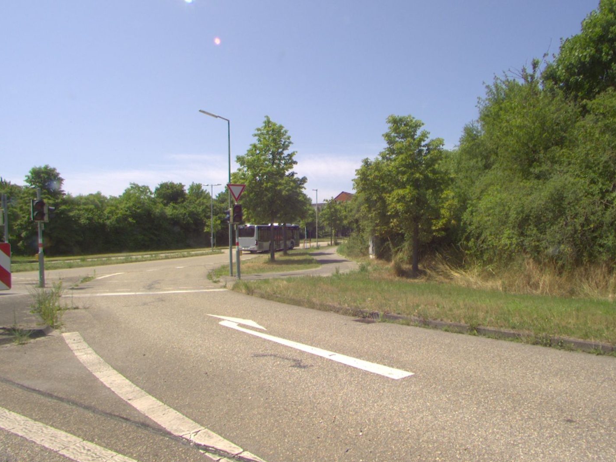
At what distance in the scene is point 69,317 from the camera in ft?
29.0

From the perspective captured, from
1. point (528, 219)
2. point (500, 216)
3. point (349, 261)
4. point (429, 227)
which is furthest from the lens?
point (349, 261)

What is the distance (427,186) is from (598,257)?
270 inches

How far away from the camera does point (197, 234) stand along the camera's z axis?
7551 centimetres

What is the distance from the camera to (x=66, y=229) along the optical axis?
186ft

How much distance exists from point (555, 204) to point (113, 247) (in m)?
58.9

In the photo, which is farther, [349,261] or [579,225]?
[349,261]

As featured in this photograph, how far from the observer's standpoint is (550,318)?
747cm

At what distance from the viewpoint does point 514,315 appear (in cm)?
799

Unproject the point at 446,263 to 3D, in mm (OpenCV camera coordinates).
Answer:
(5315, 1190, 16157)

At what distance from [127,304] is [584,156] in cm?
1410

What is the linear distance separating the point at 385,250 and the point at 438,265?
721cm

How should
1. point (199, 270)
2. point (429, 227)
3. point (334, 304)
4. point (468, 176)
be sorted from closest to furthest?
1. point (334, 304)
2. point (429, 227)
3. point (468, 176)
4. point (199, 270)

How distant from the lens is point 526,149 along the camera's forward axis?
16.5 metres

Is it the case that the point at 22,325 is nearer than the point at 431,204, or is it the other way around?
the point at 22,325

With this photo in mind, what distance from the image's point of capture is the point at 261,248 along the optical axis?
1759 inches

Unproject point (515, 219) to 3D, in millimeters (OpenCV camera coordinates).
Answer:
(7060, -362, 14356)

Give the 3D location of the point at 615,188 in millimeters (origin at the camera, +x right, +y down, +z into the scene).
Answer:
(9422, -1251, 12914)

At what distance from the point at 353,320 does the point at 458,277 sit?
25.9ft

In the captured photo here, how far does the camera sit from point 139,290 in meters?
14.8

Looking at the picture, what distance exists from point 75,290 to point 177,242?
193 ft

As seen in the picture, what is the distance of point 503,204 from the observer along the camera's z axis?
14.7 metres
